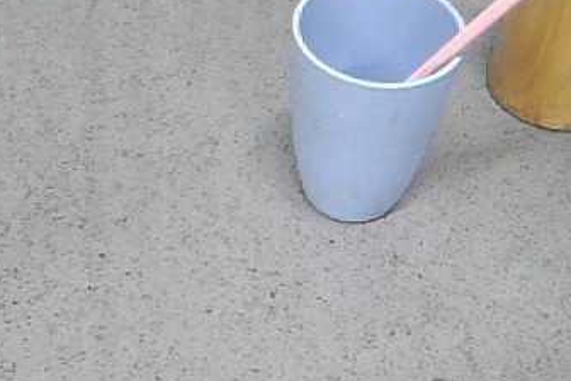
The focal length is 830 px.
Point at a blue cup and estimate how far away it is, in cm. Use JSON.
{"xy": [367, 29], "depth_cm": 41.1}
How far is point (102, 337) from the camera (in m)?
0.398
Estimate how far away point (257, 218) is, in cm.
44.5
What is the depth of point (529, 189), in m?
0.465
